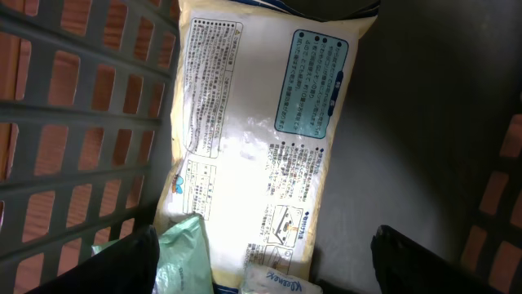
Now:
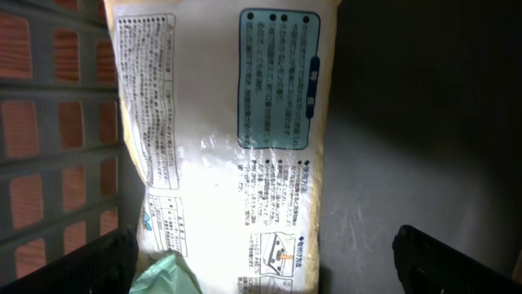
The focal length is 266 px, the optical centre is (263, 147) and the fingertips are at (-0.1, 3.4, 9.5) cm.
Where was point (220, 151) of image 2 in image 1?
[258, 130]
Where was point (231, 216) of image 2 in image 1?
[254, 186]
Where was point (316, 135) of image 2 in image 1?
[331, 129]
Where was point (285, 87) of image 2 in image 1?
[317, 89]
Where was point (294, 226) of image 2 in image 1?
[303, 202]
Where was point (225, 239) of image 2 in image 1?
[245, 207]
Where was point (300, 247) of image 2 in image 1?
[305, 220]
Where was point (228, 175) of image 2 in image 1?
[261, 151]
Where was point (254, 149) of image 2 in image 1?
[285, 133]
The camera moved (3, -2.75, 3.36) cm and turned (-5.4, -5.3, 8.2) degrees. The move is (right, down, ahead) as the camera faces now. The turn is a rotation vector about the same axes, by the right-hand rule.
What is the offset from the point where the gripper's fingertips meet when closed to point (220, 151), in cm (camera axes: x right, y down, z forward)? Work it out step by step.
Same point in image 1: (258, 130)
Lens distortion: small
Corrected for the turn = (258, 130) rotated by (5.4, 5.3, -8.2) degrees = (278, 104)
Disparity in x = 278 - 220 = 58 px
Pixels from centre = 278 - 263 = 15 px
Depth = (focal length · move right - pixels from centre · move ahead) / disparity = (266 · 3 - 15 · 3.36) / 58 = (798 - 50.4) / 58 = 747.6 / 58 = 12.9 cm
Right of the camera = (x - centre x) · depth / focal length = (220 - 263) · 12.9 / 266 = -2.1 cm
Down from the camera = (y - centre y) · depth / focal length = (151 - 147) · 12.9 / 266 = 0.2 cm
From the fingertips = (right, down, depth) - fingertips = (-2.1, 0.2, 12.9) - (-0.1, 3.4, 9.5) = (-2.0, -3.2, 3.4) cm
If I closed now, would that point be between the fingertips? no
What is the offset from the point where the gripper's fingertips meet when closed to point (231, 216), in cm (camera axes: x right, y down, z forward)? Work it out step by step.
Same point in image 1: (254, 186)
Lens distortion: small
Corrected for the turn = (254, 186) rotated by (5.4, 5.3, -8.2) degrees = (282, 160)
Disparity in y = 160 - 216 = -56 px
Pixels from centre = 160 - 147 = 13 px
Depth = (focal length · move down - pixels from centre · move ahead) / disparity = (266 · (-2.75) - 13 · 3.36) / (-56) = (-731.5 - 43.68) / (-56) = -775.18 / (-56) = 13.8 cm
Right of the camera = (x - centre x) · depth / focal length = (231 - 263) · 13.8 / 266 = -1.7 cm
Down from the camera = (y - centre y) · depth / focal length = (216 - 147) · 13.8 / 266 = 3.6 cm
From the fingertips = (right, down, depth) - fingertips = (-1.7, 3.6, 13.8) - (-0.1, 3.4, 9.5) = (-1.6, 0.2, 4.3) cm
If I closed now, would that point be between the fingertips? no
